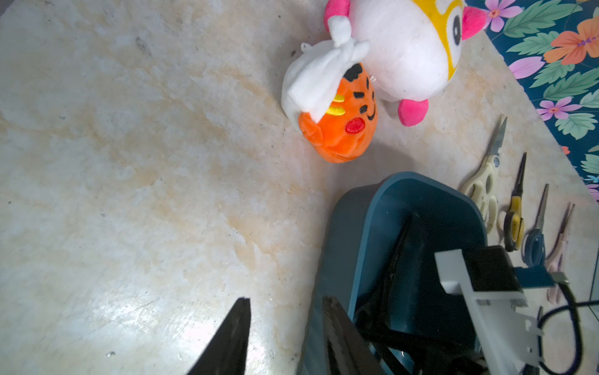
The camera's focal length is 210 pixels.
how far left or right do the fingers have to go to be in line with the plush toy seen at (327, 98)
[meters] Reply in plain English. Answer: The off-center distance of the plush toy seen at (327, 98) from the gripper centerline is 0.03 m right.
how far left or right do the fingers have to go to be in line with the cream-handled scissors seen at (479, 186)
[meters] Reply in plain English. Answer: The off-center distance of the cream-handled scissors seen at (479, 186) from the gripper centerline is 0.28 m right.
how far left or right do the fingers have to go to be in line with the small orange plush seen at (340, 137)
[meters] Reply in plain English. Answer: The off-center distance of the small orange plush seen at (340, 137) from the gripper centerline is 0.04 m right.
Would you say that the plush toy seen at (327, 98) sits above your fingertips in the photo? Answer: Yes.
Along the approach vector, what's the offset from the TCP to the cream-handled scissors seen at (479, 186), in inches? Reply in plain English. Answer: Looking down the gripper's axis, the fingertips are behind the cream-handled scissors seen at (479, 186) by 9 in.
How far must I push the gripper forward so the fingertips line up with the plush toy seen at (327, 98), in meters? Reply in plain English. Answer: The remaining forward travel before the fingers are even with the plush toy seen at (327, 98) is 0.10 m.
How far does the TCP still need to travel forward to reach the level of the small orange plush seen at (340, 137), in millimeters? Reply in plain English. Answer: Looking down the gripper's axis, the fingertips are behind the small orange plush seen at (340, 137) by 102 mm.
